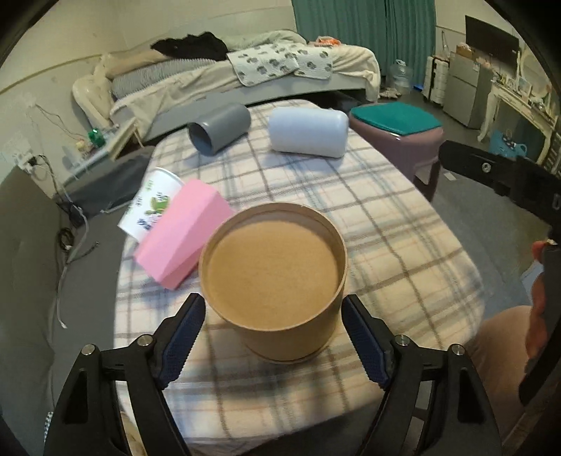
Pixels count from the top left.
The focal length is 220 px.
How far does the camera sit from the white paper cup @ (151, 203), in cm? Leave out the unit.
20.4
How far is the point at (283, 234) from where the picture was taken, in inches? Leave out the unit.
4.7
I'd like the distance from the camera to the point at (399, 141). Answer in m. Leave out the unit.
0.411
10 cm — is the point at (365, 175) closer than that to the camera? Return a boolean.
false
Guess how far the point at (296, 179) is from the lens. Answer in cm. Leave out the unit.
26.9
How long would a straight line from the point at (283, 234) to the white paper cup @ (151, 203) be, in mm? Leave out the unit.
164
